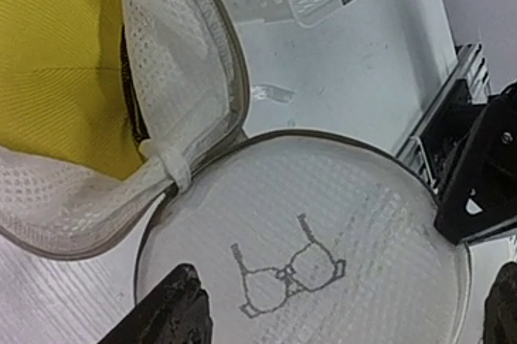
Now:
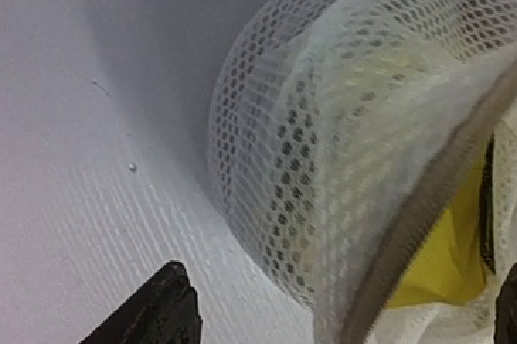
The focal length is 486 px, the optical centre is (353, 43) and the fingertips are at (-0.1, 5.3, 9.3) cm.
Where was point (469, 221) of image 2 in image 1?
[116, 113]
